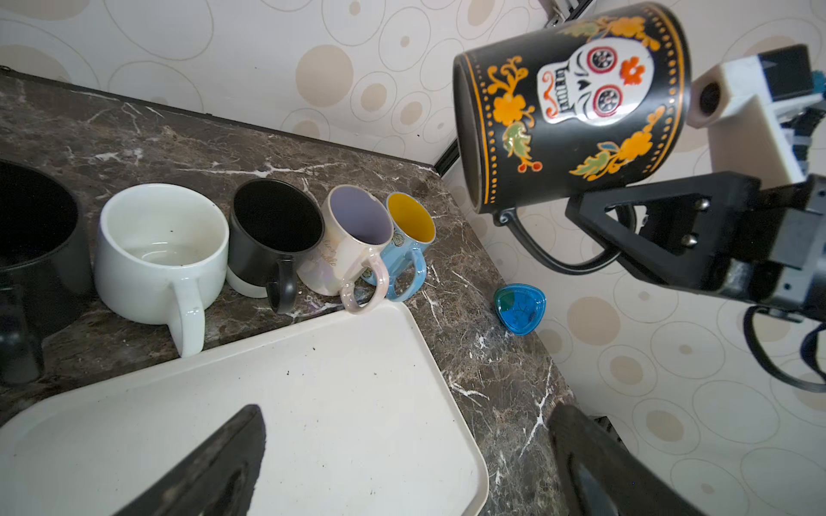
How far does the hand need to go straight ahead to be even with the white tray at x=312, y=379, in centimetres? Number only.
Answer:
17.0
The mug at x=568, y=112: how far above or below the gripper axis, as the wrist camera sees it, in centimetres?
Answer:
up by 8.4
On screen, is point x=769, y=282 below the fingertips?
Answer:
no
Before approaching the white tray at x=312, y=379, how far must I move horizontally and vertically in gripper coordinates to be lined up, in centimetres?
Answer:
left by 10.4 / down by 16.7
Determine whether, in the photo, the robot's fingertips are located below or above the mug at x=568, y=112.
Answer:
below
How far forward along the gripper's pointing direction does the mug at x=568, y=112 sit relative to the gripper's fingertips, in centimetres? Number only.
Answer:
9.7
